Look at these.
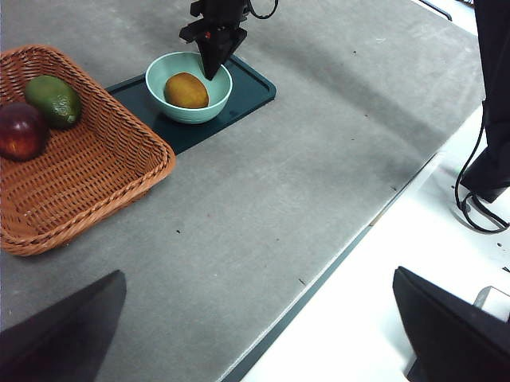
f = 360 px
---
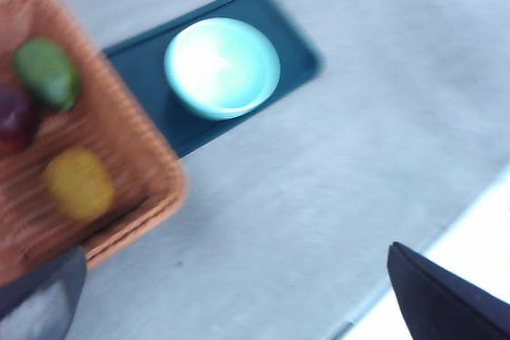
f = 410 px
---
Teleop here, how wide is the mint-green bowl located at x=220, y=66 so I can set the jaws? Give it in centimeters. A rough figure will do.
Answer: 12cm
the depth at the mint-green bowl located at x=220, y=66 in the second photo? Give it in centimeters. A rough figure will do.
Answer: 51cm
